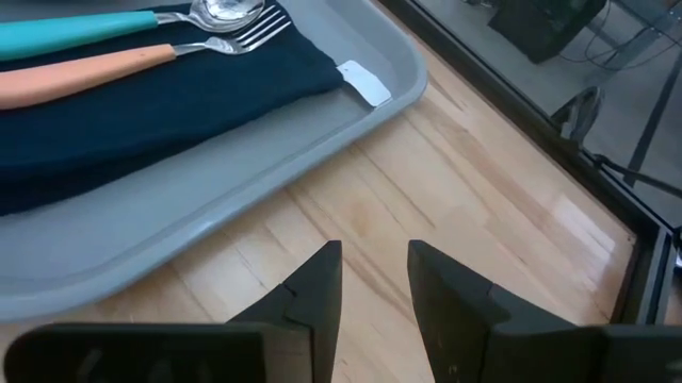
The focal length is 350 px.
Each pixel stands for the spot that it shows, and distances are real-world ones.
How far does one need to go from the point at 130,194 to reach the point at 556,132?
35.9cm

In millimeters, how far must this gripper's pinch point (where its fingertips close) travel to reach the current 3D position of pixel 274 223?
109

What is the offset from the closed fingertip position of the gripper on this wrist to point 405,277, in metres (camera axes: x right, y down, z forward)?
(0.030, 0.035, 0.112)

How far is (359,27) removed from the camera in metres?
0.332

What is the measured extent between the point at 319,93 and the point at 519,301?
0.221m

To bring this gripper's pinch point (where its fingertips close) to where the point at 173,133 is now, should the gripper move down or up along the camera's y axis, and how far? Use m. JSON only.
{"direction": "up", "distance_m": 0.053}

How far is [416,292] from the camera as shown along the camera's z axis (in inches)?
3.75

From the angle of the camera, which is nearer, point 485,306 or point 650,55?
point 485,306

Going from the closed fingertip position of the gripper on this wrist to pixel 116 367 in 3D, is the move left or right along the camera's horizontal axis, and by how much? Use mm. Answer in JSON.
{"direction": "left", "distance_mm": 34}

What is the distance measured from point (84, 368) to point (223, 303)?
0.148 metres

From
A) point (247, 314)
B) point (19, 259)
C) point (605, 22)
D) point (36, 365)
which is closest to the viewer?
point (36, 365)

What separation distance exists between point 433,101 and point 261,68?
15.9 cm

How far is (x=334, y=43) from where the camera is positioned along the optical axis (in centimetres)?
31.3

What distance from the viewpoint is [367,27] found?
33.0 cm

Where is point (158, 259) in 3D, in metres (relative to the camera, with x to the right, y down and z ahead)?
(-0.080, 0.029, 0.149)

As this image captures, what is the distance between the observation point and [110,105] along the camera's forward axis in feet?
0.646

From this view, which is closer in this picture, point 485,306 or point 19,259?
point 485,306

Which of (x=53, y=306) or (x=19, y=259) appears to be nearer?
(x=53, y=306)

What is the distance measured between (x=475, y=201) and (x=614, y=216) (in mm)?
161

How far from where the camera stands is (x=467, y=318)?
6.6cm

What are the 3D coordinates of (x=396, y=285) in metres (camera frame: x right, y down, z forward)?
(0.034, 0.058, 0.216)

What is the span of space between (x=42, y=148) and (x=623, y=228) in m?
0.444

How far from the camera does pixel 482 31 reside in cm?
207.5

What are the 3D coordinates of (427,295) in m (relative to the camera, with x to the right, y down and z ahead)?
(0.021, 0.025, 0.086)

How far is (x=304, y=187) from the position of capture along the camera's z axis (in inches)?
8.87

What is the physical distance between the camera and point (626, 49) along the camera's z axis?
2.301m

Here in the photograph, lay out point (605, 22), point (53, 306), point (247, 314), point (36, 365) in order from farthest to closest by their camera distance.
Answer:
point (605, 22)
point (53, 306)
point (247, 314)
point (36, 365)
